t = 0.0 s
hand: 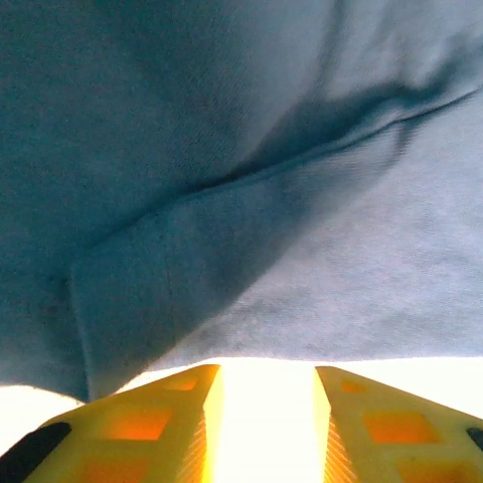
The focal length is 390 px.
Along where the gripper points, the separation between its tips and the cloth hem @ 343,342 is 0.040 m.
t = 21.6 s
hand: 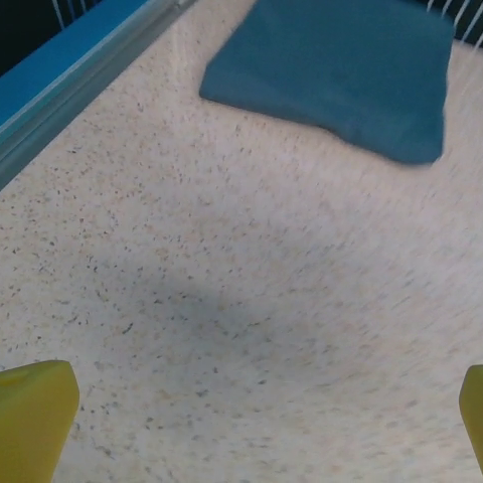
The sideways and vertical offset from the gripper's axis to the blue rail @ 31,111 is 0.202 m to the left and 0.021 m up.
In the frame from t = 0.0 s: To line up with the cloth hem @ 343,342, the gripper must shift right.
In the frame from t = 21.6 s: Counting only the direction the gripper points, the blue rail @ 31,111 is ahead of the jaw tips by 0.271 m.
